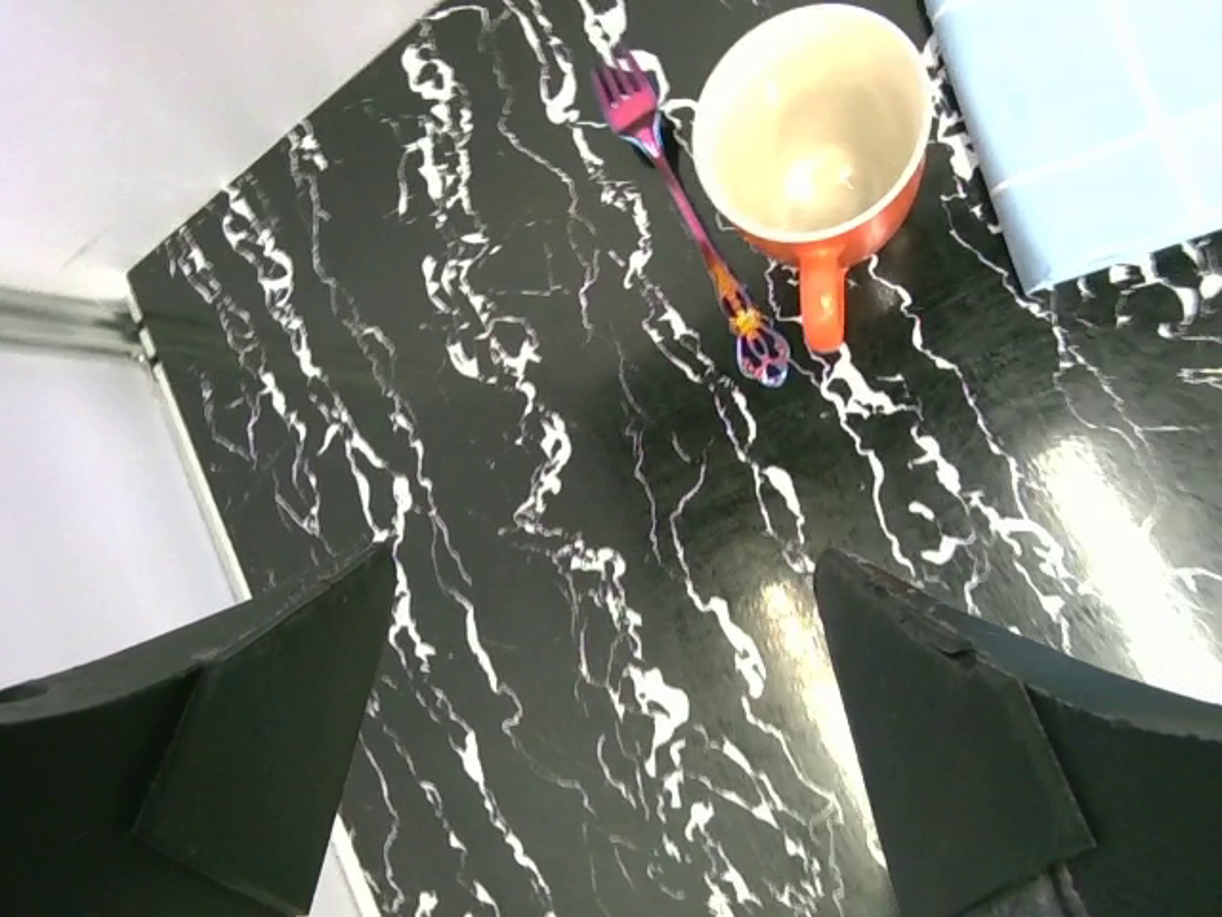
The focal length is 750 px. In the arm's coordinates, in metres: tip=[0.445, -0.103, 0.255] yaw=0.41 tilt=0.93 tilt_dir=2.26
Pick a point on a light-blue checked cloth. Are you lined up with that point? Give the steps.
Light-blue checked cloth: pixel (1089, 96)
Going straight down, the gripper lands at: (769, 513)
Error right in the image ≈ 0.133 m
Error up in the image ≈ 0.176 m
Image right, in the arm's axes = (cos(yaw), sin(yaw)) = (cos(0.41), sin(0.41)) = (0.917, 0.399)
Image up, in the arm's axes = (-sin(yaw), cos(yaw)) = (-0.399, 0.917)
Move = error right * image right + error up * image up = 0.133 * (0.917, 0.399) + 0.176 * (-0.399, 0.917) = (0.052, 0.214) m
Target = tip + move = (0.445, -0.103) + (0.052, 0.214) = (0.497, 0.111) m
Length of the move = sqrt(0.052^2 + 0.214^2) = 0.220 m
Lined up (within 0.02 m)? 0.220 >= 0.02, so no
